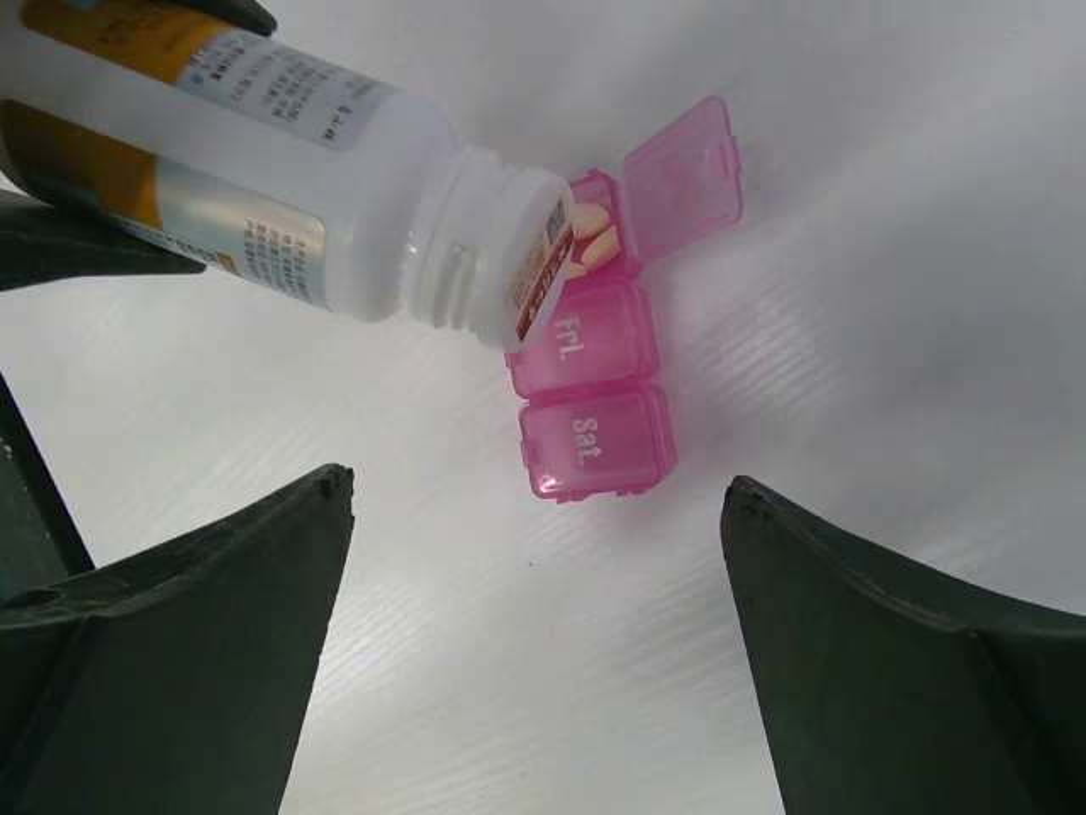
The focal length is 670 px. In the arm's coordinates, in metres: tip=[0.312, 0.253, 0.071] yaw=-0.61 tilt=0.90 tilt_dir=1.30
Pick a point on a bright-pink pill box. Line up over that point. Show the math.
Bright-pink pill box: at (598, 433)
Going straight down, the gripper lands at: (580, 469)
Gap right in the image ≈ 0.005 m
Gap up in the image ≈ 0.009 m
Image right, in the arm's axes = (cos(yaw), sin(yaw)) = (cos(-0.61), sin(-0.61)) = (0.820, -0.573)
Image up, in the arm's axes = (-sin(yaw), cos(yaw)) = (0.573, 0.820)
Move = gap right × image right + gap up × image up = 0.005 × (0.820, -0.573) + 0.009 × (0.573, 0.820) = (0.009, 0.005) m
Target = tip + move = (0.312, 0.253) + (0.009, 0.005) = (0.321, 0.258) m
Distance to move = √(0.009² + 0.005²) = 0.010 m
Lined up before moving (within 0.02 m)? 0.010 < 0.02, so yes
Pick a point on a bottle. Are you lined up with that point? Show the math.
Bottle: at (311, 179)
Going straight down, the gripper lands at: (580, 469)
Gap right in the image ≈ -0.029 m
Gap up in the image ≈ 0.060 m
Image right, in the arm's axes = (cos(yaw), sin(yaw)) = (cos(-0.61), sin(-0.61)) = (0.820, -0.573)
Image up, in the arm's axes = (-sin(yaw), cos(yaw)) = (0.573, 0.820)
Move = gap right × image right + gap up × image up = -0.029 × (0.820, -0.573) + 0.060 × (0.573, 0.820) = (0.011, 0.066) m
Target = tip + move = (0.312, 0.253) + (0.011, 0.066) = (0.323, 0.319) m
Distance to move = √(0.011² + 0.066²) = 0.067 m
Lined up (within 0.02 m)? 0.067 ≥ 0.02, so no
